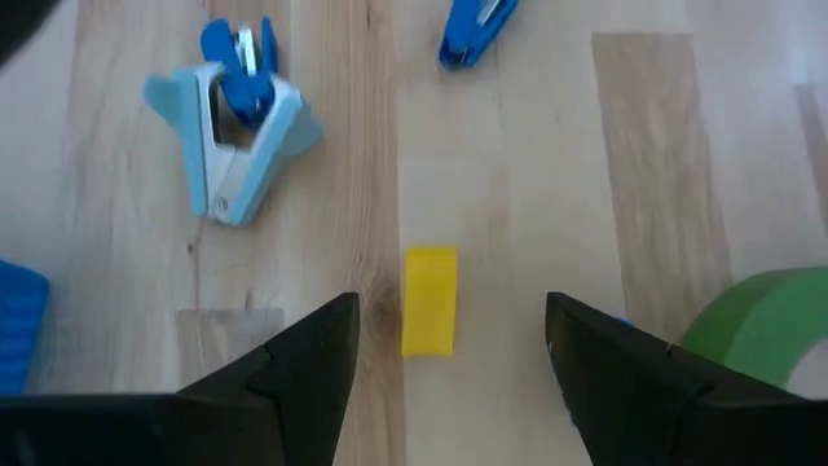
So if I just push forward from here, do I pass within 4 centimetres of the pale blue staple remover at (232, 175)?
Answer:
no
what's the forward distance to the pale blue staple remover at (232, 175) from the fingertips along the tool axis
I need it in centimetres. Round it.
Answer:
about 5 centimetres
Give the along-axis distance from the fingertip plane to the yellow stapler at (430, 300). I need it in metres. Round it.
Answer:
about 0.03 metres
